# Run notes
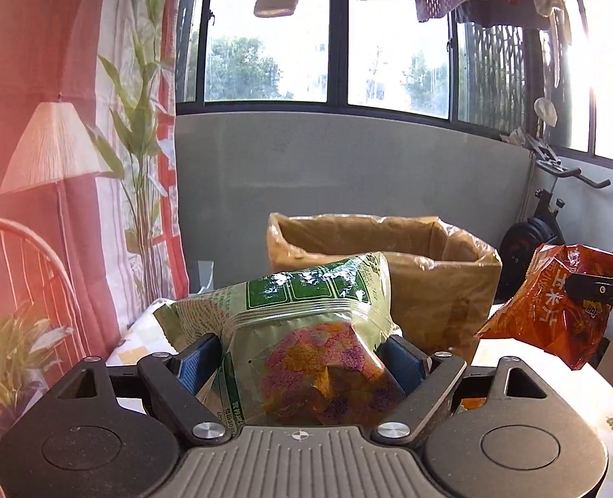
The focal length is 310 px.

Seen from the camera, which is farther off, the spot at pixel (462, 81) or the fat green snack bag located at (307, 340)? the spot at pixel (462, 81)
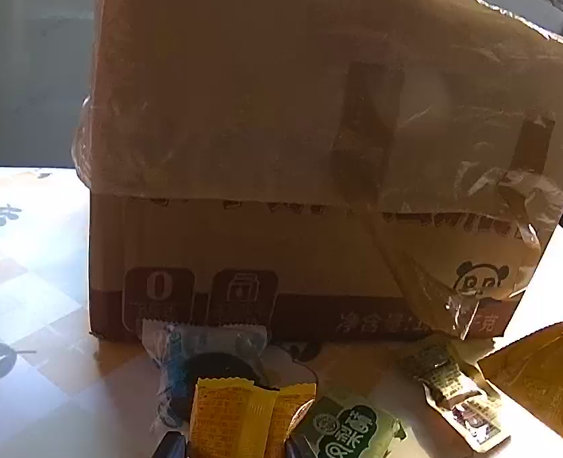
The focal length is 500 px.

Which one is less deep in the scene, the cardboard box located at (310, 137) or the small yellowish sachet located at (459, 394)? the cardboard box
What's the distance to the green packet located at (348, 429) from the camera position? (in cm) 22.0 cm
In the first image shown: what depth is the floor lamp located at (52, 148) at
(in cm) 31.7 cm
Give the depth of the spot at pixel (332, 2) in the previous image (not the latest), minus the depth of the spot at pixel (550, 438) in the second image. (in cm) 109.2 cm
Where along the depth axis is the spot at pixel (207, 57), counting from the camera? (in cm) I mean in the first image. 137.8 cm
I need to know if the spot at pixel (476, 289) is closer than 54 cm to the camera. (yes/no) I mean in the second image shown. yes
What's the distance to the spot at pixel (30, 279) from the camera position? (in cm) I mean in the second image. 29.6 cm
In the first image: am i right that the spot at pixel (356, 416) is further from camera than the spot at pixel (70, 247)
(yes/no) no
